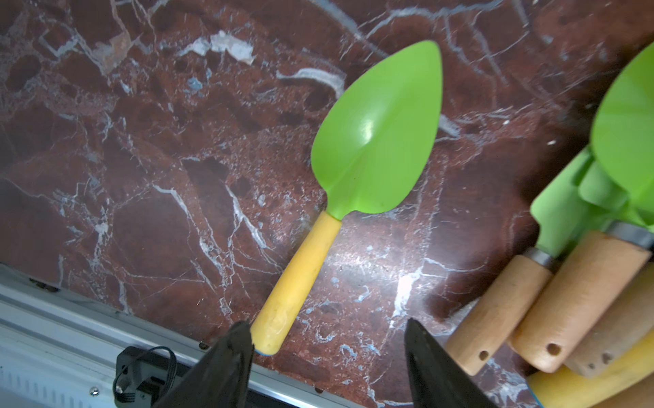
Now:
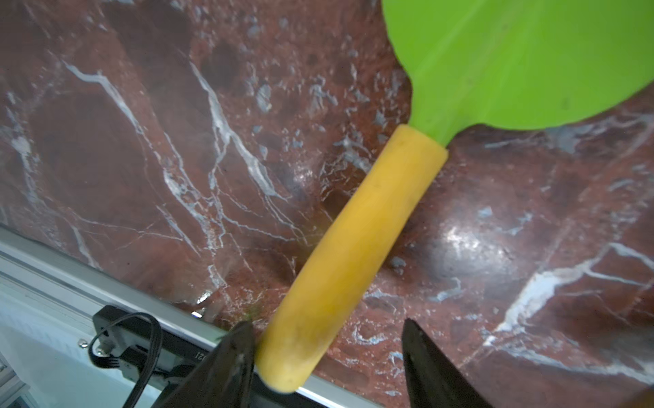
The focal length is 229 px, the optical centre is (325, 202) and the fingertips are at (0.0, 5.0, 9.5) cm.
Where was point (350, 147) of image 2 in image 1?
[304, 221]
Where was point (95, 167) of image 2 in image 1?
[153, 238]
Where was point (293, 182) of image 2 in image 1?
[276, 240]
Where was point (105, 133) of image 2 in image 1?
[166, 218]
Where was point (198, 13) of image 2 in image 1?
[232, 165]
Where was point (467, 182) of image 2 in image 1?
[358, 234]
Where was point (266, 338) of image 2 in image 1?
[255, 320]
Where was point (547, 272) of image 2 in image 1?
[404, 276]
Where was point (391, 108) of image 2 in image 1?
[320, 203]
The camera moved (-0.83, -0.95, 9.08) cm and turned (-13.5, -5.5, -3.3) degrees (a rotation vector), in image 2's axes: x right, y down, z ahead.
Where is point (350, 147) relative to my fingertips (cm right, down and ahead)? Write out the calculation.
In image 1: (304, 221)
Lens distortion: small
Without the rotation = (304, 221) rotated by (13.5, 5.5, 3.3) degrees = (327, 166)
Shift in x = 327 − 350 = -23 px
Pixels from centre = 327 − 325 = 2 px
Depth = (focal length × move right − pixels from centre × move ahead) / shift = (229 × (-0.83) − 2 × 9.08) / (-23) = (-190.07 − 18.16) / (-23) = -208.23 / (-23) = 9.1 cm
Right of the camera ≈ 1.0 cm
Down from the camera ≈ -2.0 cm
From the fingertips = (right, down, depth) − fingertips = (1.0, -2.0, 9.1) − (0.0, 5.0, 9.5) = (1.0, -7.0, -0.4) cm
Is that point where the fingertips would close? no
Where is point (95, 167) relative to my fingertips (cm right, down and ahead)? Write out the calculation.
In image 1: (153, 238)
Lens distortion: small
Without the rotation = (153, 238) rotated by (13.5, 5.5, 3.3) degrees = (186, 174)
Shift in x = 186 − 95 = 91 px
Pixels from centre = 186 − 325 = -139 px
Depth = (focal length × move right − pixels from centre × move ahead) / shift = (229 × (-0.83) − (-139) × 9.08) / 91 = (-190.07 − (-1262.12)) / 91 = 1072.05 / 91 = 11.8 cm
Right of the camera = (x − centre x) × depth / focal length = (95 − 325) × 11.8 / 229 = -11.9 cm
Down from the camera = (y − centre y) × depth / focal length = (167 − 202) × 11.8 / 229 = -1.8 cm
From the fingertips = (right, down, depth) − fingertips = (-11.9, -1.8, 11.8) − (0.0, 5.0, 9.5) = (-11.9, -6.8, 2.3) cm
Is that point where the fingertips would close? no
